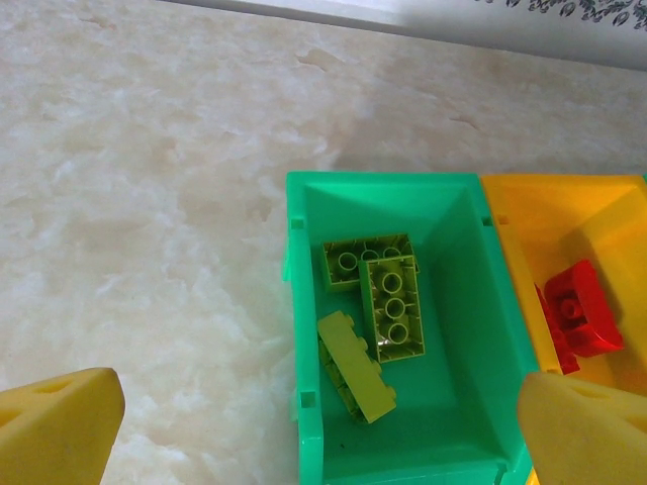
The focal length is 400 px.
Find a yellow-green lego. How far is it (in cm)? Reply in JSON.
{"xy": [367, 398], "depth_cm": 22.3}
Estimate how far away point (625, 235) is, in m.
0.273
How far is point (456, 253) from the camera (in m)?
0.262
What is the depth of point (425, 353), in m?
0.271
